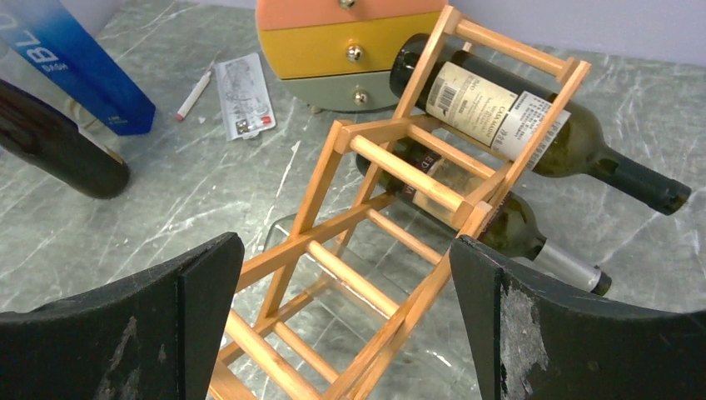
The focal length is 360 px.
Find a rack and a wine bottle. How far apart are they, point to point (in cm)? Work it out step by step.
Rack: at (369, 137), depth ≈ 29.5 cm
Wine bottle: at (42, 137), depth ≈ 43.6 cm
Gap in the image plane ≈ 39.5 cm
Depth gap = 43.6 - 29.5 = 14.1 cm
Straight-line distance = √(gap in the image plane² + depth gap²) = √(39.5² + 14.1²) = 41.9 cm
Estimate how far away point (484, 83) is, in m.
0.34
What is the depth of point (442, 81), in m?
0.35
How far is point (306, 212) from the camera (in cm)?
30.4
